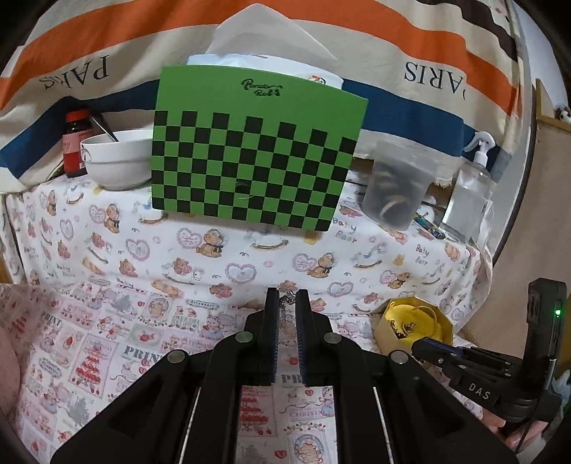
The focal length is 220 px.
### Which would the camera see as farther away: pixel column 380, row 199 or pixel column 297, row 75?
Pixel column 380, row 199

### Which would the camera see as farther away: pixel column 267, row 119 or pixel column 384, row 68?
Pixel column 384, row 68

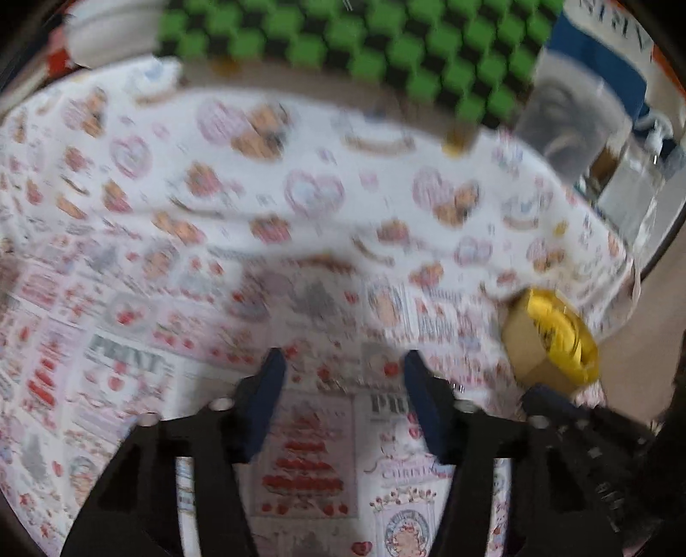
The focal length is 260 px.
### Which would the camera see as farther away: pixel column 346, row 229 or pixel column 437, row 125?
Pixel column 346, row 229

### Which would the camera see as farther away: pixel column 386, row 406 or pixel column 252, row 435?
Pixel column 386, row 406

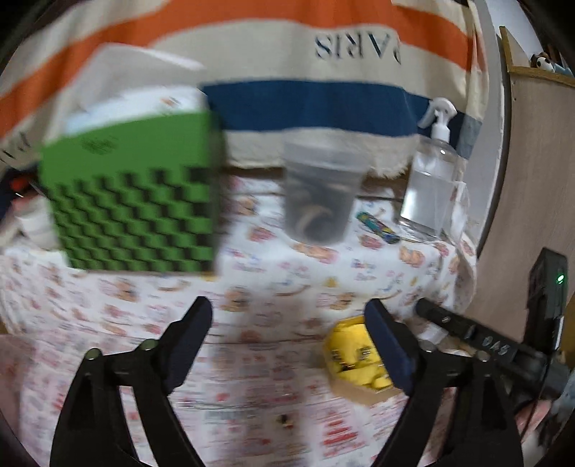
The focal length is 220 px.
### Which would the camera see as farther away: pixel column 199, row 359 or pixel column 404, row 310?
Pixel column 404, row 310

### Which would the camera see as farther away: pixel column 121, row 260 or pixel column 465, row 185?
Pixel column 465, row 185

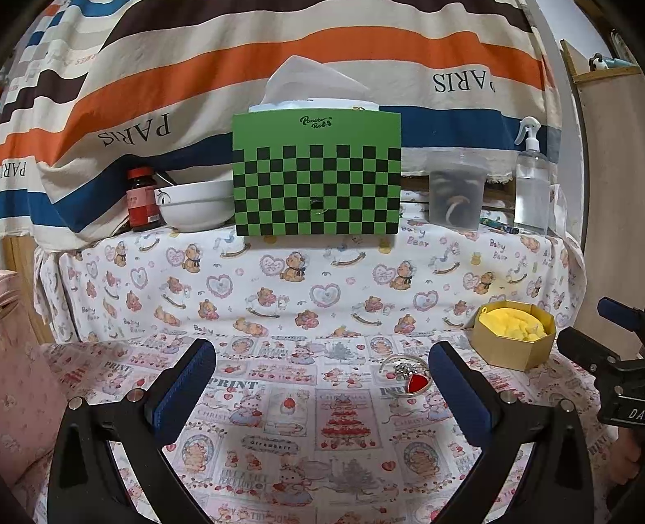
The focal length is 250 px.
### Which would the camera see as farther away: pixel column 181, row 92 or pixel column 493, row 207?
Pixel column 493, row 207

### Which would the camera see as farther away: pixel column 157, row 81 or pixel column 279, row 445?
Pixel column 157, row 81

